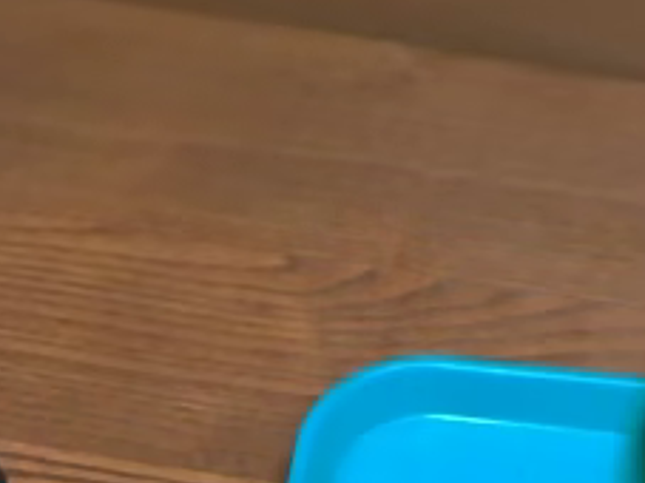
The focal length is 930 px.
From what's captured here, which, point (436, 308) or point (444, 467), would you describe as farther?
point (436, 308)

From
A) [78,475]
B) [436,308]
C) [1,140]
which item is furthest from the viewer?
[1,140]

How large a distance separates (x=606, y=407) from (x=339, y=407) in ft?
0.312

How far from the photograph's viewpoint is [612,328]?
37.5 centimetres

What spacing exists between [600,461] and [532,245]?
0.421 feet

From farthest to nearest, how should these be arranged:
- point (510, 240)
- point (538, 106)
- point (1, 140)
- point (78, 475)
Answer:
point (538, 106)
point (1, 140)
point (510, 240)
point (78, 475)

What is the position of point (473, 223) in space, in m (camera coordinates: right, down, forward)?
(0.072, -0.009, 0.433)

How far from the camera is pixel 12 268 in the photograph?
39.2 cm

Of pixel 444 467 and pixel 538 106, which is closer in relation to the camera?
pixel 444 467

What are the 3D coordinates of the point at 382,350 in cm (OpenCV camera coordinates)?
(2.4, 4.2, 35.9)

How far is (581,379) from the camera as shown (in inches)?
12.71

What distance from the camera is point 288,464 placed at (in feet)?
1.036

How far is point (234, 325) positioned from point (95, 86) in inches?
8.53

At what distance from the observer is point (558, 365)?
1.169 feet

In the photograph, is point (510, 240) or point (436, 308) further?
point (510, 240)

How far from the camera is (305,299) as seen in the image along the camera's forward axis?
1.258ft

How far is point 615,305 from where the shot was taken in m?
0.388

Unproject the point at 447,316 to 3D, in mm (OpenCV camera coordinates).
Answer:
(52, 31, 378)

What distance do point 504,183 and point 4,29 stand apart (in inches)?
12.55

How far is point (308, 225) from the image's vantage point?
0.425 metres

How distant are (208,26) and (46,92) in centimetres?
12.7

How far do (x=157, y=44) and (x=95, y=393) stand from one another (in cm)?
29.7

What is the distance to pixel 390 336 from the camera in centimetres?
36.7
